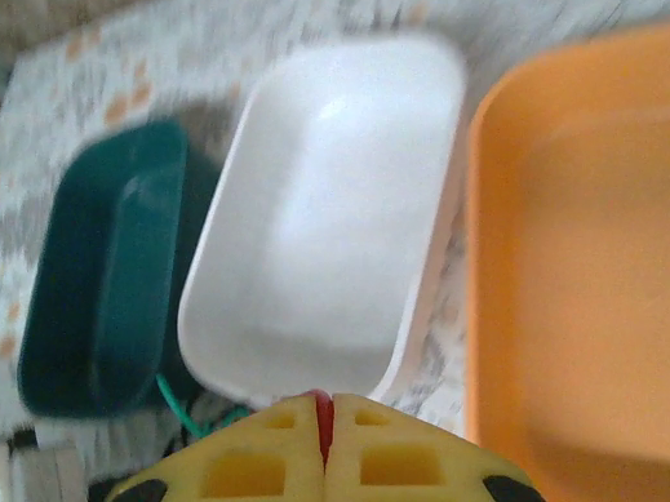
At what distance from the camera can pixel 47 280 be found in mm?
437

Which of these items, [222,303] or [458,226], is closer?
[458,226]

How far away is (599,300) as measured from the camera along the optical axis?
28.0cm

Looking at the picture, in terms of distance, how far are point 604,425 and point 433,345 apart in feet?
0.327

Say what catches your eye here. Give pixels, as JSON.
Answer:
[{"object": "red cable", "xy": [322, 407]}]

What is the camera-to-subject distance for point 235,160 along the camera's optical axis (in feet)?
1.181

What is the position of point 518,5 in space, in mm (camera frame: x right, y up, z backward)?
(133, 177, -359)

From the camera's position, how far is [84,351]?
456 millimetres

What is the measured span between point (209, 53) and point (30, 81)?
35.7 cm

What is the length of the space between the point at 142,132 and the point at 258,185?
0.128 m

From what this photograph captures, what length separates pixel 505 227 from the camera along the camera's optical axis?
0.997ft

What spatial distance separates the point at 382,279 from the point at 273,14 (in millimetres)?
301

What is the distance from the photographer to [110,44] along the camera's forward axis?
2.020 feet

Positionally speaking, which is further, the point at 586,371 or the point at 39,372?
the point at 39,372

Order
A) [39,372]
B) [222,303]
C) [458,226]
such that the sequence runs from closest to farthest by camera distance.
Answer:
[458,226]
[222,303]
[39,372]

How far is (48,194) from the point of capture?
0.580 m

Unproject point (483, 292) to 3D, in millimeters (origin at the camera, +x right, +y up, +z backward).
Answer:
(75, -21, -258)

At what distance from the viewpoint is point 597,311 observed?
0.916 feet
